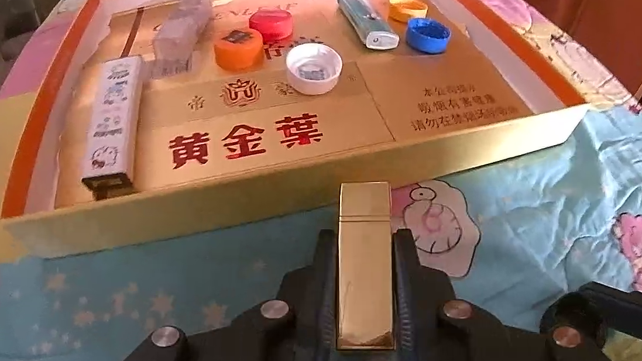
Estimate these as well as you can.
Held up as a printed transparency and seen from its reverse side, which side of the orange cap located at (237, 47) would the teal tube be on, left or right?
1. right
2. left
2
To drag the blue cap located at (428, 34) away from the centre of the photo, which way should it be pulled, left or right?
1. left
2. right
2
If I put my fingers on the left side of the teal tube, from the camera's view, are they between the teal tube and the orange cap located at (237, 47)?
1. yes
2. no
1
